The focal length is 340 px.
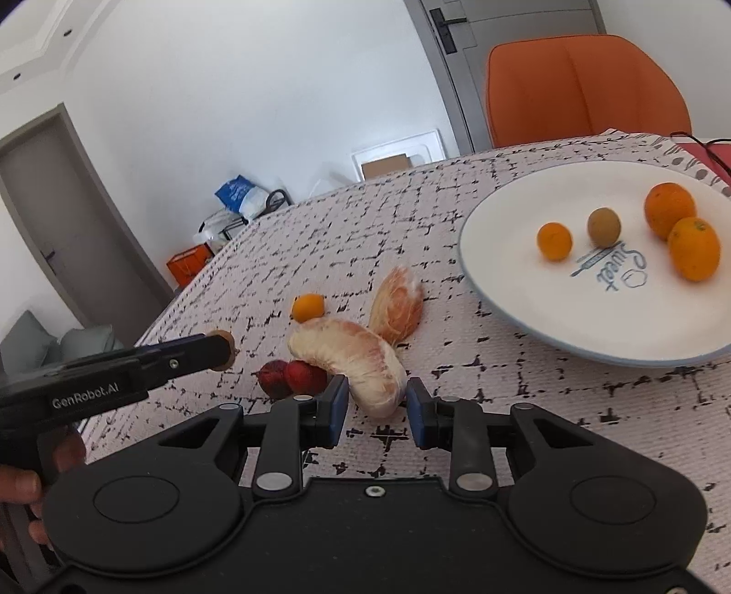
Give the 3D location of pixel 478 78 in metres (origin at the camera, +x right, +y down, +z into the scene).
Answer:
(0.469, -1.016, 1.261)

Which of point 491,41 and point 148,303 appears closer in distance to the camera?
point 491,41

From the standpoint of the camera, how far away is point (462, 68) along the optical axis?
1250 mm

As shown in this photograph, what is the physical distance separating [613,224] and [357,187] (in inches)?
14.90

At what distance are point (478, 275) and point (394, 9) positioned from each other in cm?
161.9

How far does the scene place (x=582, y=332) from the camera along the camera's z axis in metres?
0.156

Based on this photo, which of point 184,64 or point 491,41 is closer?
point 491,41

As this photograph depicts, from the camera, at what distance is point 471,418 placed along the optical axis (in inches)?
3.34

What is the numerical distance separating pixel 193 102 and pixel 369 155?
1.161m

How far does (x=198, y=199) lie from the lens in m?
2.041

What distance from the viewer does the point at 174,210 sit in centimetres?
214.5

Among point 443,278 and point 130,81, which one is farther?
point 130,81

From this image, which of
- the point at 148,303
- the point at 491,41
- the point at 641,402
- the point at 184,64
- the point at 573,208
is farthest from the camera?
the point at 148,303

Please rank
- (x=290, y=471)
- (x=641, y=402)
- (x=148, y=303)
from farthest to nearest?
(x=148, y=303)
(x=641, y=402)
(x=290, y=471)

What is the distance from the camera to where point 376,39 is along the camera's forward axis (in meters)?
1.243

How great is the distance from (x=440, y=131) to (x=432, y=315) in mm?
1553

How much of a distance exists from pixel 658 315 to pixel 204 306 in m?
0.425

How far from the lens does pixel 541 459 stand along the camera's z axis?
0.060 metres

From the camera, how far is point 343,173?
5.793 feet

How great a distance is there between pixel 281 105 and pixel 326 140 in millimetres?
327

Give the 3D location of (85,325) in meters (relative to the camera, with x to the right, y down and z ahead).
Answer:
(-2.075, 0.172, 1.780)

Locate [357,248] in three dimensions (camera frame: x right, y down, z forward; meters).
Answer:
(-0.016, -0.049, 0.317)

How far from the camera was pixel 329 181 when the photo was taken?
1.663 m
